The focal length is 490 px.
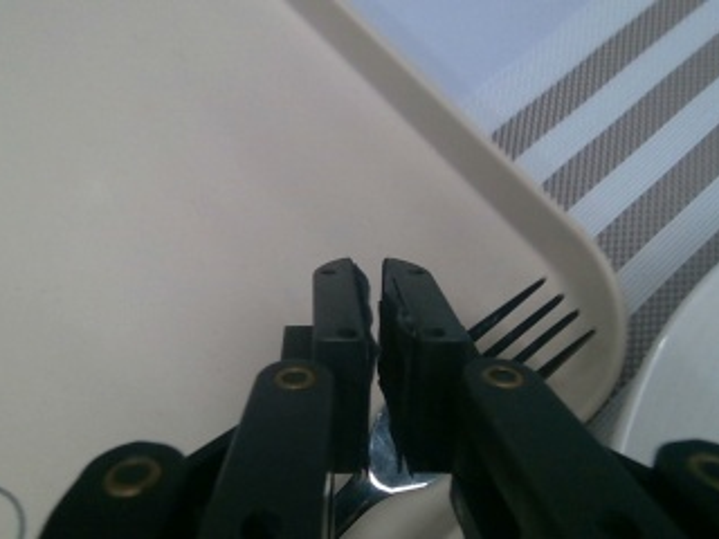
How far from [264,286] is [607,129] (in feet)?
0.402

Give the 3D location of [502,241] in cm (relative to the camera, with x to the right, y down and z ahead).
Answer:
(4.2, -0.8, 14.8)

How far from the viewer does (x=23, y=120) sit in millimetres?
152

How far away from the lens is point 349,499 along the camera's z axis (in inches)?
4.41

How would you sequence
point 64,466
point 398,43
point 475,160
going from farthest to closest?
1. point 398,43
2. point 475,160
3. point 64,466

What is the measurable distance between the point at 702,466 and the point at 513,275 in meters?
0.093

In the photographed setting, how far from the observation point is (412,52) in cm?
17.1

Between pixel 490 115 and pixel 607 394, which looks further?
pixel 490 115

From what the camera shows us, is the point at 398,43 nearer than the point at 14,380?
No

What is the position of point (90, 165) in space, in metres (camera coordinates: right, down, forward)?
(-0.085, -0.033, 0.149)

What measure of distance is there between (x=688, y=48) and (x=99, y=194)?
0.204 m

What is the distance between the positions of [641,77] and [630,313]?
8.4 centimetres

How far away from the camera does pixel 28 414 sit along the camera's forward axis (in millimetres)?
125

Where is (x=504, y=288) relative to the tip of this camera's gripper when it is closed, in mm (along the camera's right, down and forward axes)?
(41, -1, 31)

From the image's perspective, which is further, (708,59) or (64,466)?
(708,59)

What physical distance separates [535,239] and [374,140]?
5.8cm

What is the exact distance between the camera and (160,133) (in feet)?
0.502

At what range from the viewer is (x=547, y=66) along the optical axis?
0.172 m

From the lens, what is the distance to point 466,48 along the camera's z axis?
0.173 metres

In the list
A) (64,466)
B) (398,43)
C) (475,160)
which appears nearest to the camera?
(64,466)

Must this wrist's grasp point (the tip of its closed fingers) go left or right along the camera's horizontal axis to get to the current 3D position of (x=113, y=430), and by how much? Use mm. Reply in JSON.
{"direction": "left", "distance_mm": 67}

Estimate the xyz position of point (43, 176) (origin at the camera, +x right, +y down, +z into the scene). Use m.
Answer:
(-0.099, -0.029, 0.146)

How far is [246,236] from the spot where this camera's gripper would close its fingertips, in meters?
0.050

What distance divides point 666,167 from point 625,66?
0.039 metres

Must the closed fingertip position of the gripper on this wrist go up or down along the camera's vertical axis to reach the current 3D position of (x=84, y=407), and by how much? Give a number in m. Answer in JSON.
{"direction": "down", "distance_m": 0.031}

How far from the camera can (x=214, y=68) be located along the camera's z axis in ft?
0.529

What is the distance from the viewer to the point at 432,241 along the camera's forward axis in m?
0.148
